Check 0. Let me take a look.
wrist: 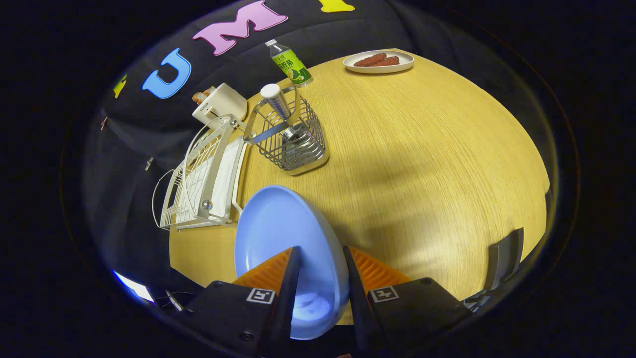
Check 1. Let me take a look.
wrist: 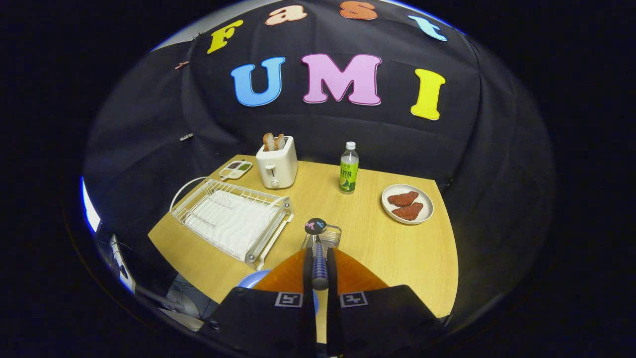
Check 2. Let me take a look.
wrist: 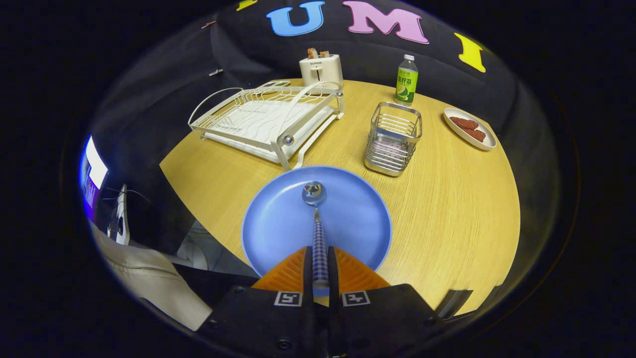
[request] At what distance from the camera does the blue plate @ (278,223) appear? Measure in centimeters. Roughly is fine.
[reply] 22 centimetres
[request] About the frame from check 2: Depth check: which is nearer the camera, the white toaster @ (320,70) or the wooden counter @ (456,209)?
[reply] the wooden counter
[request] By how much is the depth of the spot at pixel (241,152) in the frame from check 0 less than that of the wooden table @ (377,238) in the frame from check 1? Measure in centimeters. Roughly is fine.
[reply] 11 centimetres
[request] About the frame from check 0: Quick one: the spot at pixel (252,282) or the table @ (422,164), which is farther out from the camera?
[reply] the table @ (422,164)
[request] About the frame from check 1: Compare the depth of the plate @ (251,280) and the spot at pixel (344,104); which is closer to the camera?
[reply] the plate @ (251,280)
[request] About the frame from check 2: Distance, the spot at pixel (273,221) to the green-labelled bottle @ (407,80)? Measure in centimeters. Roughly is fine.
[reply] 52 centimetres
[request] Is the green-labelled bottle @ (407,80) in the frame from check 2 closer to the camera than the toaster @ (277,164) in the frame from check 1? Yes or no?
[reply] yes
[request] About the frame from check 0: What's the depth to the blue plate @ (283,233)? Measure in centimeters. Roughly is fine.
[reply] 17 centimetres
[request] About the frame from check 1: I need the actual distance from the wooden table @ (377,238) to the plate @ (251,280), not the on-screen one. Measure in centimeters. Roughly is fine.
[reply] 36 centimetres
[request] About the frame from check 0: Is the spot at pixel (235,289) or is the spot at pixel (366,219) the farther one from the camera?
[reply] the spot at pixel (366,219)
